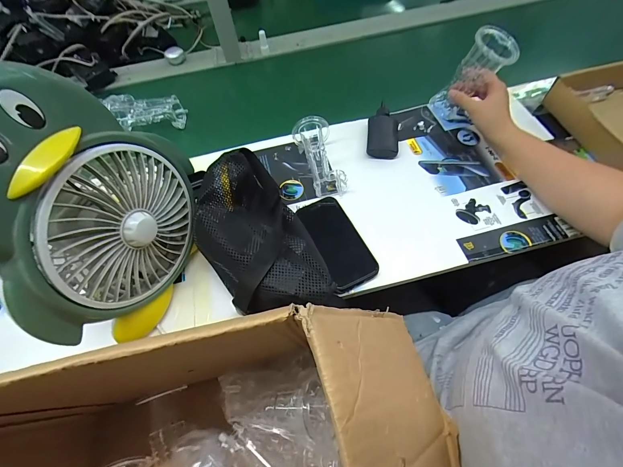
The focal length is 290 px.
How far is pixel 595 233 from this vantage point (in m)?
0.420

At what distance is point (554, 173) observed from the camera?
17.73 inches

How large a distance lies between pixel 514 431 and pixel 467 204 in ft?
1.117

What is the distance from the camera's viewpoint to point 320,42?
2.472 feet

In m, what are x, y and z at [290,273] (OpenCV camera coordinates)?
(-0.026, 0.049, 0.357)

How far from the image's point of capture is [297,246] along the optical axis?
0.394 m

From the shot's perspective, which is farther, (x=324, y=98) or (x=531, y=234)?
(x=324, y=98)

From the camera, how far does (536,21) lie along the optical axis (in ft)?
2.355

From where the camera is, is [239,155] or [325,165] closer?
[239,155]

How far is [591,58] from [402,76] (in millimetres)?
478

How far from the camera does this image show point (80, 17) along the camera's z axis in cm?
72.3

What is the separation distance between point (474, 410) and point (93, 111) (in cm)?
45.8

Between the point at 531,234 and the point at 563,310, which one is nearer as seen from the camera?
the point at 563,310

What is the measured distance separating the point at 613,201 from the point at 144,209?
1.992 ft

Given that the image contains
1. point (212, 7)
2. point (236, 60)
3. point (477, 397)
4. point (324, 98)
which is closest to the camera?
point (477, 397)

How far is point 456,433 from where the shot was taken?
0.903 feet

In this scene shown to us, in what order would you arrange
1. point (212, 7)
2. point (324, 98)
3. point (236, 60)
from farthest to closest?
point (324, 98) > point (236, 60) > point (212, 7)

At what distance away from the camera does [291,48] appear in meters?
0.759

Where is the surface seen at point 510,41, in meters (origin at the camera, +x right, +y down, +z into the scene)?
(0.295, -0.285, 0.435)

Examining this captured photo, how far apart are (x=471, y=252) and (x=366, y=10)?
3.885 feet

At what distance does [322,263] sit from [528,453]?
24.9cm

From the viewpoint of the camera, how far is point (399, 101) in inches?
40.44

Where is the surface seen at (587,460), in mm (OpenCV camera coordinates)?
(150, 124, 160)
